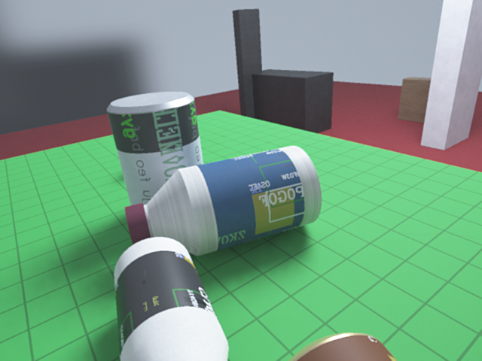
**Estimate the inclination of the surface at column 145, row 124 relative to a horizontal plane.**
Roughly 90°.

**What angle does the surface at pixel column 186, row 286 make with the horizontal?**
Roughly 33°.

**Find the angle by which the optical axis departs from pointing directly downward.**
Roughly 66°.

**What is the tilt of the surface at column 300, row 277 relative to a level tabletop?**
Roughly 0°.

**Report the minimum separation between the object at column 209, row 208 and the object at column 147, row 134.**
Roughly 0.2 in.

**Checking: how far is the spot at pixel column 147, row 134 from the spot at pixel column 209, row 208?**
Roughly 3.3 in.

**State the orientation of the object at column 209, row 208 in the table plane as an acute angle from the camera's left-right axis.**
Roughly 21°.

